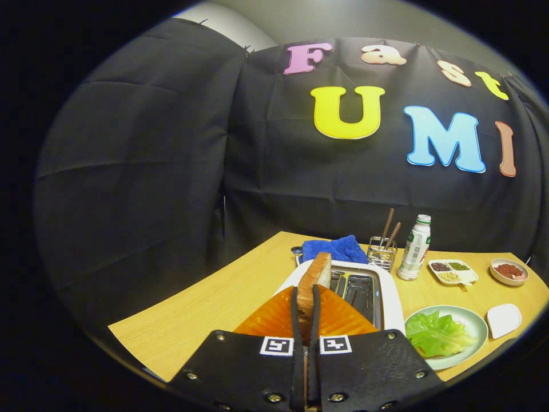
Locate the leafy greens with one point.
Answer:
(436,335)

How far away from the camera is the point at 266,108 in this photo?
792 mm

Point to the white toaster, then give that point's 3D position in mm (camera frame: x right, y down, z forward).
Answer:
(388,292), at (110, 100, 143)

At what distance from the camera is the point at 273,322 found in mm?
85

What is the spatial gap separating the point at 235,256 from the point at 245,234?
0.182m

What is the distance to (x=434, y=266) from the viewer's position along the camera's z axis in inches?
15.26

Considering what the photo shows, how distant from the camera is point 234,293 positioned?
14.92 inches

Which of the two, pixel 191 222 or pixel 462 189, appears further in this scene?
pixel 191 222

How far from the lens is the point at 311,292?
0.126 meters

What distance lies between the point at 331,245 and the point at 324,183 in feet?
1.051

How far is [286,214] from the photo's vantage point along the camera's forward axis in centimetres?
80.5

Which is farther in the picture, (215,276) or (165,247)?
(165,247)

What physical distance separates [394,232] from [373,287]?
1.157ft

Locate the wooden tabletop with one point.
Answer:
[210, 303]

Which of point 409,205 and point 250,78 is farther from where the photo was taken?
point 250,78

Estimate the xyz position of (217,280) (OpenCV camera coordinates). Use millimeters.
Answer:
(-155, 212, 430)

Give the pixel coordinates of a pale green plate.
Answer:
[476,326]

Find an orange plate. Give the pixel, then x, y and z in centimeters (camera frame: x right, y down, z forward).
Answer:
(342, 320), at (3.5, 7.4, 8.1)

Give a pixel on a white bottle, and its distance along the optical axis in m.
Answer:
(415, 249), 0.352 m

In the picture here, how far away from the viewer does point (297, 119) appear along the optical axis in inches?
28.69

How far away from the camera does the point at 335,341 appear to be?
5.7 centimetres

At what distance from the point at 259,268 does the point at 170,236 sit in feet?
1.589

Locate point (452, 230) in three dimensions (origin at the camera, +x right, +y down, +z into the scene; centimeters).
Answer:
(67.8, 10.5, 47.5)
